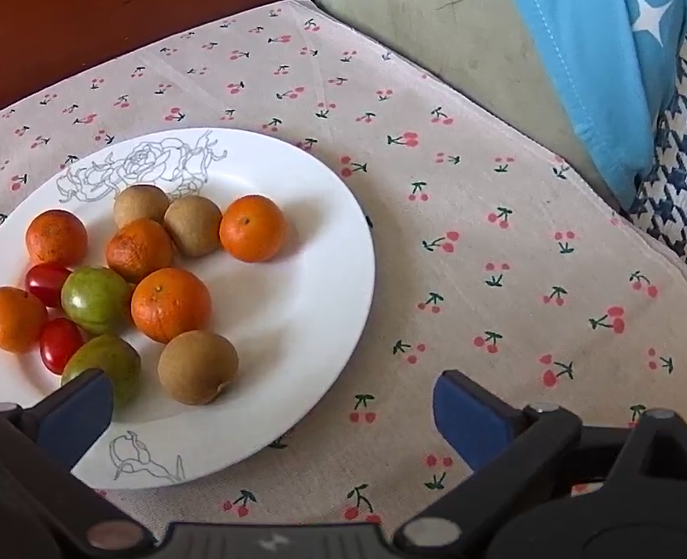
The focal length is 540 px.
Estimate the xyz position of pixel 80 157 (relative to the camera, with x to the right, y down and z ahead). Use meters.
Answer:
(-0.161, -0.075, 0.298)

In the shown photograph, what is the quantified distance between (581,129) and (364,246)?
120mm

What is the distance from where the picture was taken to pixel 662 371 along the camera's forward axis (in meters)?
0.196

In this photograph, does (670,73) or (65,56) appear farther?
(65,56)

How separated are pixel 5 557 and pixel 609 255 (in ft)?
0.818

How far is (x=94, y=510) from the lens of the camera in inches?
2.35

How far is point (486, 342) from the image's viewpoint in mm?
213

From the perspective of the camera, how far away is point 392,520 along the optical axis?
0.172 meters

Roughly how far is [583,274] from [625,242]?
0.099 ft

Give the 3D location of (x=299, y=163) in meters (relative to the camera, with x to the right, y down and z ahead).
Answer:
(-0.022, -0.058, 0.266)

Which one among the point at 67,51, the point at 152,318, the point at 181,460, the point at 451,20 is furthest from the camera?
the point at 67,51

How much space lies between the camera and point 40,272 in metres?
0.220

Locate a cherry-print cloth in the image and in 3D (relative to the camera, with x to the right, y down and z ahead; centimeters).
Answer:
(497, 270), at (6.9, -0.3, 23.4)

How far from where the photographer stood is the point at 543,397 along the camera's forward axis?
195 millimetres

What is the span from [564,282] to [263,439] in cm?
14.4

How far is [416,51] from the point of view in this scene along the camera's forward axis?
0.333 meters

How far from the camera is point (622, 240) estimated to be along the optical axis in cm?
23.3

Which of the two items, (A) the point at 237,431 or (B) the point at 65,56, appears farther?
(B) the point at 65,56
